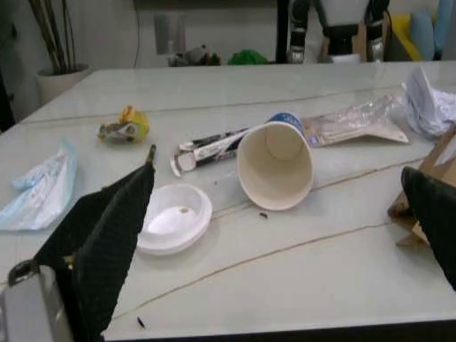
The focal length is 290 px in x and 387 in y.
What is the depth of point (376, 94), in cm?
69.3
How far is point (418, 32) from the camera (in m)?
2.204
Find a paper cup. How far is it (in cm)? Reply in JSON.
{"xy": [276, 174], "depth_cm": 35.5}
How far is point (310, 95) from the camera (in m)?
0.689
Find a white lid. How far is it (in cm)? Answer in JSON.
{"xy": [179, 209], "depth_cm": 34.7}
